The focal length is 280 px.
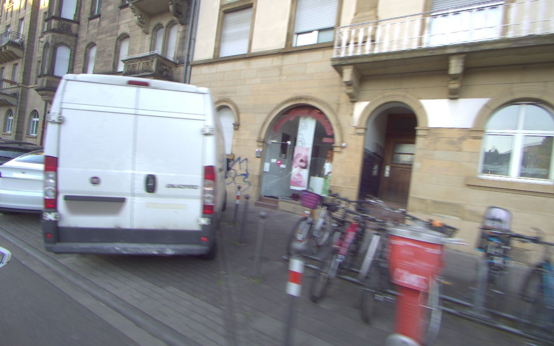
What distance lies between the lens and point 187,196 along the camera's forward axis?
364cm

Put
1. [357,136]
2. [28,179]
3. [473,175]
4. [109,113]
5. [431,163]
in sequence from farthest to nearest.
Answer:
[357,136] > [431,163] > [473,175] > [28,179] > [109,113]

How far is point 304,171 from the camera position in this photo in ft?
31.5

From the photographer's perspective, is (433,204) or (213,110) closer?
(213,110)

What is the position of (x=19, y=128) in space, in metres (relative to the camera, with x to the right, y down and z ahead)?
(-20.21, -3.91, 22.26)

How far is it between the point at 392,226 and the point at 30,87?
28.5 meters

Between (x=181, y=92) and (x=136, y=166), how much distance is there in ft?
3.43

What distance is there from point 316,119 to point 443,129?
3802mm

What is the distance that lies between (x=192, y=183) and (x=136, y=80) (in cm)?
141

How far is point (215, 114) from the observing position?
3941 mm

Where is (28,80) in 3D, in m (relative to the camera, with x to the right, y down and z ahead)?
(-19.62, -7.56, 22.35)

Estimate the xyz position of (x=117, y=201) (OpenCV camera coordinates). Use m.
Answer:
(-1.95, 0.25, 3.45)

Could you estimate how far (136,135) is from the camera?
3515 millimetres

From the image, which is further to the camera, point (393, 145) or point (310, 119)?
point (393, 145)

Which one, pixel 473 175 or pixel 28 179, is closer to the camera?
pixel 28 179

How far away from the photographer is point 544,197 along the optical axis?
613 centimetres

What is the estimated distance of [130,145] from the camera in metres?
3.51

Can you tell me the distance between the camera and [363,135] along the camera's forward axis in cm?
828

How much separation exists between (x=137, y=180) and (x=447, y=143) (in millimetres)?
7053

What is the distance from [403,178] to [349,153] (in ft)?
9.97

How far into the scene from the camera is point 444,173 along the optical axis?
7.15 meters

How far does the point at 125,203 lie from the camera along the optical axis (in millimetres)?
3476

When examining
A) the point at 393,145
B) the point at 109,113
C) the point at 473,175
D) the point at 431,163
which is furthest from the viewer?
the point at 393,145
